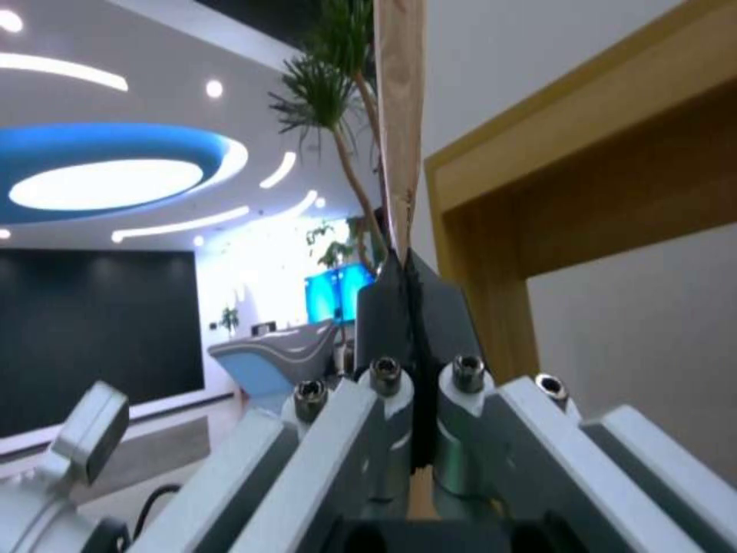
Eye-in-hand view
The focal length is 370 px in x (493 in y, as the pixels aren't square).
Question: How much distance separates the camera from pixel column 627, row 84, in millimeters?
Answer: About 550 millimeters.

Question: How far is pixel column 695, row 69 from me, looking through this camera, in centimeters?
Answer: It's 49.4 centimeters away.

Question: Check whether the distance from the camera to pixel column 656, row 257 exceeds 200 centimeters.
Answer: No.

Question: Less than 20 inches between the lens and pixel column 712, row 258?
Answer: No.

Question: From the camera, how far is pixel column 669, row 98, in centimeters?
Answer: The depth is 51.6 centimeters.

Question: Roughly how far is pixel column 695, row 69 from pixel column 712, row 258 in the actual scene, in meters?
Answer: They're about 0.633 meters apart.

